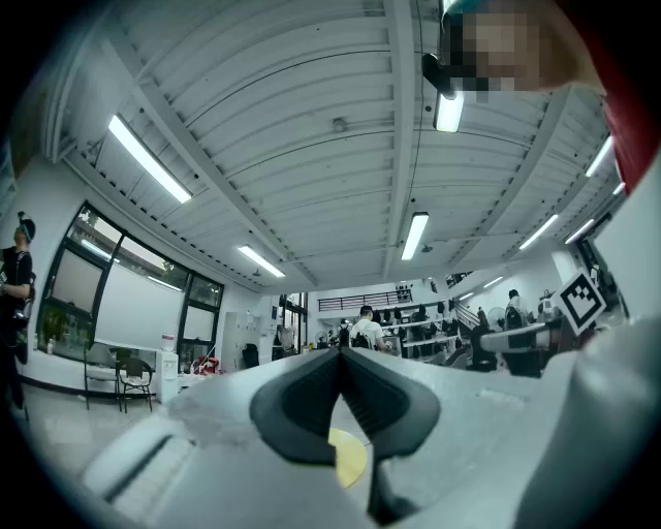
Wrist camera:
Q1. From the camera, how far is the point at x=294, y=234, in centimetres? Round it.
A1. It's 239 centimetres away.

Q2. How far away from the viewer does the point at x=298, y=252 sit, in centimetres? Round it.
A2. Somewhere near 289 centimetres.

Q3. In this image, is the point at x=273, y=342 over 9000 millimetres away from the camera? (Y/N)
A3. N

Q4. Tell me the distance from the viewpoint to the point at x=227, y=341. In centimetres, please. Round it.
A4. That's 280 centimetres.

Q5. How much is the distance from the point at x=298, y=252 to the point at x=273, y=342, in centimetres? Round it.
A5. They're about 341 centimetres apart.

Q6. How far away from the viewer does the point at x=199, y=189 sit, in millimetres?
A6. It's about 1433 millimetres away.

